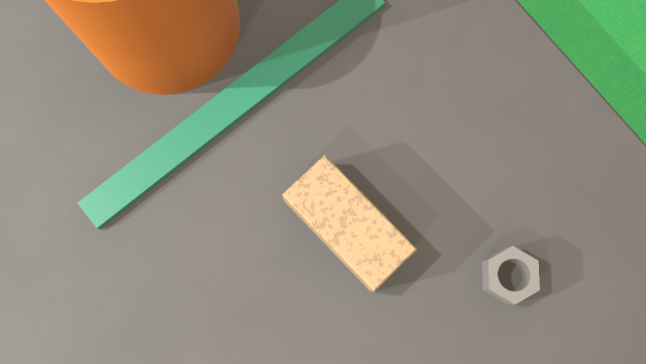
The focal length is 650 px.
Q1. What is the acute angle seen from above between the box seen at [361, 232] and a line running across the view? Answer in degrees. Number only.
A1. 46

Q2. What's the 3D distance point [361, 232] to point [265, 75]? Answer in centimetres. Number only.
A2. 10

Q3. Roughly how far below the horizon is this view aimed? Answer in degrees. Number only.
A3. 80

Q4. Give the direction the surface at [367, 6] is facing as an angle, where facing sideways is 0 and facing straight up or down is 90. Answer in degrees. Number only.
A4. 89

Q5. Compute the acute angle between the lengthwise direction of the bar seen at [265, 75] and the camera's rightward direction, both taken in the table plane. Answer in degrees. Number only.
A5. 40

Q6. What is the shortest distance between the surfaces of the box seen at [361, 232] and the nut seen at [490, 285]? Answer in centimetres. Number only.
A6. 4

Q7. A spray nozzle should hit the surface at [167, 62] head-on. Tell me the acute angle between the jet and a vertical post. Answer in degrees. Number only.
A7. 90

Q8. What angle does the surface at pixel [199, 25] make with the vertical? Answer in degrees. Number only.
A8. 0

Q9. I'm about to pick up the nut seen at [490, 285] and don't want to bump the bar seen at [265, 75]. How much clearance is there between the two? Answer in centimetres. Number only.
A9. 14

